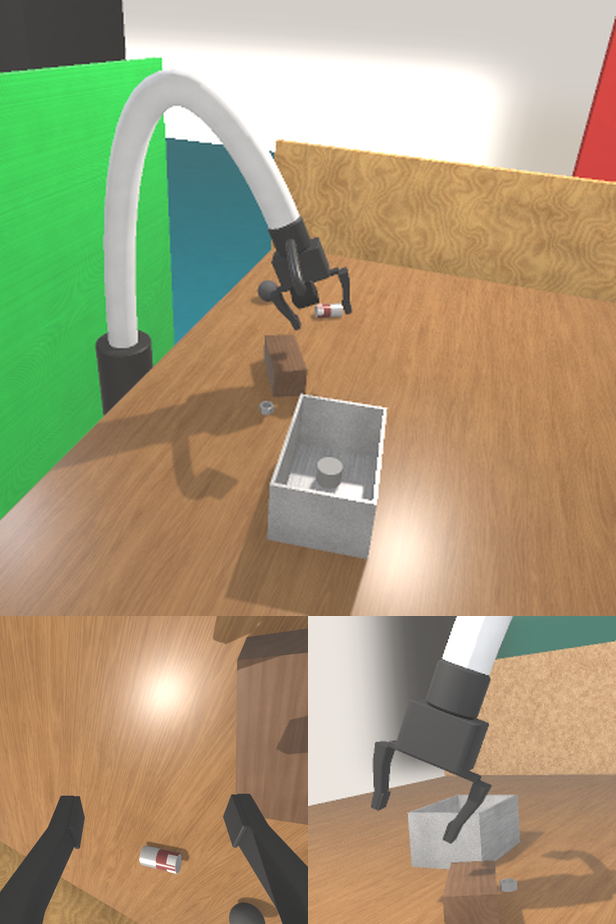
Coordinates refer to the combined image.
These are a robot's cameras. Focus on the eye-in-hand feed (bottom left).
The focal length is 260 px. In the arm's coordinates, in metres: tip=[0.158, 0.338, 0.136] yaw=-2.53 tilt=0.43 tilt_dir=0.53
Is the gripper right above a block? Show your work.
Block: at (287, 722)
Spot straight below the gripper: (200, 713)
Offset right in the picture ≈ 0.051 m
Offset up in the picture ≈ 0.030 m (measured in the arm's xy plane; from this camera angle, the point appears below the landing spot)
Picture right, in the arm's axes = (cos(yaw), sin(yaw)) = (cos(-2.53), sin(-2.53)) = (-0.819, -0.574)
Picture up, in the arm's axes = (-sin(yaw), cos(yaw)) = (0.574, -0.819)
Move = offset right × picture right + offset up × picture up = 0.051 × (-0.819, -0.574) + 0.030 × (0.574, -0.819) = (-0.025, -0.054) m
Goal = tip + move = (0.158, 0.338) + (-0.025, -0.054) = (0.133, 0.284) m
Length of the move = √((-0.025)² + (-0.054)²) = 0.060 m
Lined up (within 0.02 m)? 0.060 ≥ 0.02, so no
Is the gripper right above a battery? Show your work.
Battery: at (161, 859)
Spot straight below the gripper: (200, 713)
Offset right in the picture ≈ -0.013 m
Offset up in the picture ≈ -0.198 m
Picture right, in the arm's axes = (cos(yaw), sin(yaw)) = (cos(-2.53), sin(-2.53)) = (-0.819, -0.574)
Picture up, in the arm's axes = (-sin(yaw), cos(yaw)) = (0.574, -0.819)
Move = offset right × picture right + offset up × picture up = -0.013 × (-0.819, -0.574) + (-0.198) × (0.574, -0.819) = (-0.103, 0.170) m
Goal = tip + move = (0.158, 0.338) + (-0.103, 0.170) = (0.055, 0.508) m
Length of the move = √((-0.103)² + 0.170²) = 0.199 m
Lined up (within 0.02 m)? 0.199 ≥ 0.02, so no
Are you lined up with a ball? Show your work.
Ball: at (245, 914)
Spot straight below the gripper: (200, 713)
Offset right in the picture ≈ 0.102 m
Offset up in the picture ≈ -0.241 m
Picture right, in the arm's axes = (cos(yaw), sin(yaw)) = (cos(-2.53), sin(-2.53)) = (-0.819, -0.574)
Picture up, in the arm's axes = (-sin(yaw), cos(yaw)) = (0.574, -0.819)
Move = offset right × picture right + offset up × picture up = 0.102 × (-0.819, -0.574) + (-0.241) × (0.574, -0.819) = (-0.222, 0.139) m
Goal = tip + move = (0.158, 0.338) + (-0.222, 0.139) = (-0.064, 0.477) m
Length of the move = √((-0.222)² + 0.139²) = 0.262 m
Lined up (within 0.02 m)? 0.262 ≥ 0.02, so no
